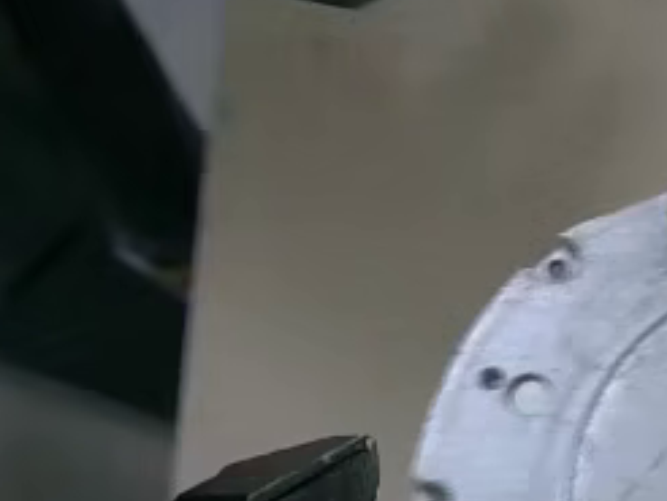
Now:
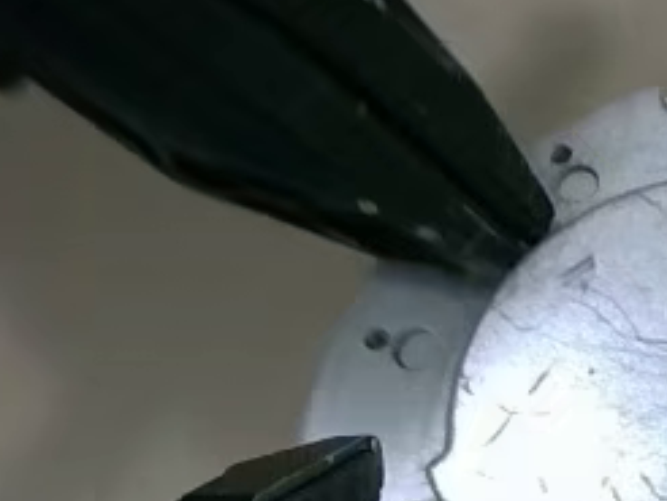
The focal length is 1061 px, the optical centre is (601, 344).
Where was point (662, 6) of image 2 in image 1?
out of view
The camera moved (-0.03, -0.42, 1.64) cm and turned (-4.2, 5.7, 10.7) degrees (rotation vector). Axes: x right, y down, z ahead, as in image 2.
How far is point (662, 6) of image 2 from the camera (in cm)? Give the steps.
In image 1: out of view, so can't triangulate
Depth by eye ≈ 17.1 cm
